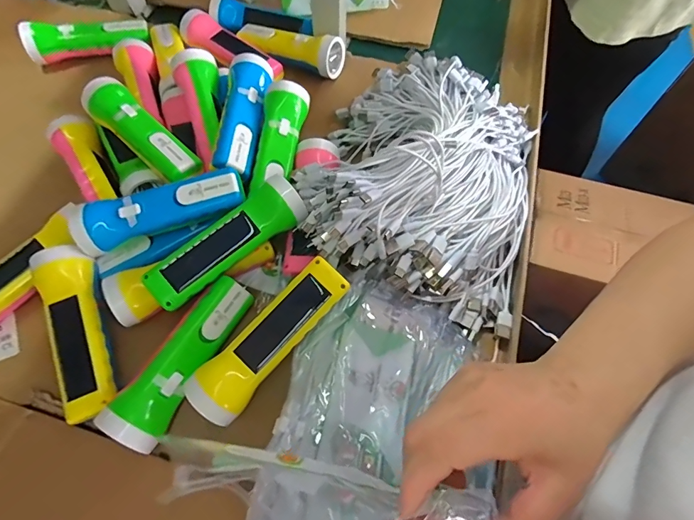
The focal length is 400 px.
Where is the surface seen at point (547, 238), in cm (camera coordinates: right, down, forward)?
(45.9, -5.0, 91.6)

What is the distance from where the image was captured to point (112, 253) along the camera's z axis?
42.2 cm

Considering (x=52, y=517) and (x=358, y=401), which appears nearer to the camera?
(x=358, y=401)

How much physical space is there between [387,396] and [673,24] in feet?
2.75

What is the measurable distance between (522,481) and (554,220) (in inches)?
33.12

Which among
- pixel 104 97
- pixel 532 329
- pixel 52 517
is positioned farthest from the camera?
pixel 532 329

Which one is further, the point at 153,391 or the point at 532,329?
the point at 532,329

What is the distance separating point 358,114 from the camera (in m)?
0.48

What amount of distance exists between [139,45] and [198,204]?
313mm

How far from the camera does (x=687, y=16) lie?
69.6 centimetres

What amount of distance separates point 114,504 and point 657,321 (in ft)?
1.83

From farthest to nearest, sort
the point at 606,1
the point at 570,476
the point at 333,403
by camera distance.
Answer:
the point at 606,1
the point at 333,403
the point at 570,476

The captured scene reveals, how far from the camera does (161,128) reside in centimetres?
45.2

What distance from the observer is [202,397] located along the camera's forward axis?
0.33 meters

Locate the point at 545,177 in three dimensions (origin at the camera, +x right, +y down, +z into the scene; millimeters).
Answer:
(486, -203, 983)

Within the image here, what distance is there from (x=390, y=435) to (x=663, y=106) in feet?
4.52

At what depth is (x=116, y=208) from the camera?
388 mm

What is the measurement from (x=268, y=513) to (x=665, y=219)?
40.74 inches

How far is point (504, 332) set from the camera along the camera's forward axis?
0.39m

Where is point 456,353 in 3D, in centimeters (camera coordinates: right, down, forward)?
(11.1, 9.4, 40.5)

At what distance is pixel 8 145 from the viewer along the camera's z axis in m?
0.59

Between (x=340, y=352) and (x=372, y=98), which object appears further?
(x=372, y=98)

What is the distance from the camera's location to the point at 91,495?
0.44 metres
